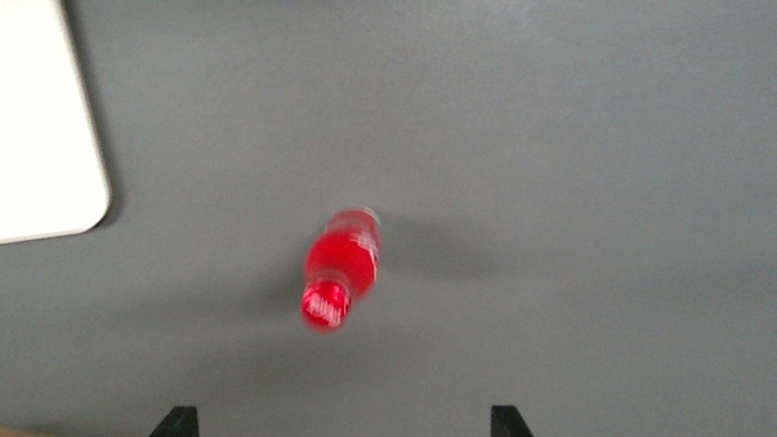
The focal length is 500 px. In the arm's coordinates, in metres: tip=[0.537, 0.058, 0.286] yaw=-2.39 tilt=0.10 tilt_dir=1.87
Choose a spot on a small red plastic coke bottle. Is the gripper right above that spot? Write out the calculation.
Small red plastic coke bottle: pixel (343, 259)
Spot straight below the gripper: (367, 271)
Offset right in the image ≈ -0.014 m
Offset up in the image ≈ 0.010 m
Image right, in the arm's axes = (cos(yaw), sin(yaw)) = (cos(-2.39), sin(-2.39)) = (-0.731, -0.683)
Image up, in the arm's axes = (-sin(yaw), cos(yaw)) = (0.683, -0.731)
Move = offset right × image right + offset up × image up = -0.014 × (-0.731, -0.683) + 0.010 × (0.683, -0.731) = (0.017, 0.002) m
Goal = tip + move = (0.537, 0.058) + (0.017, 0.002) = (0.554, 0.060) m
Distance to move = √(0.017² + 0.002²) = 0.017 m
Lined up (within 0.02 m)? 0.017 < 0.02, so yes
